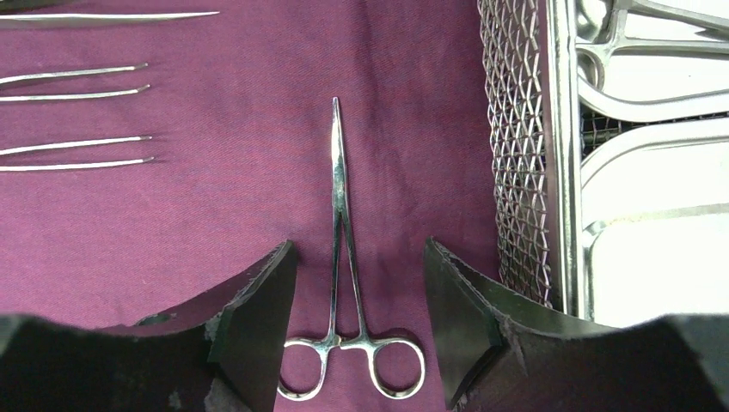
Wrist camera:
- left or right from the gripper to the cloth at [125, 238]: Left.
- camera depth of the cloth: 15cm.
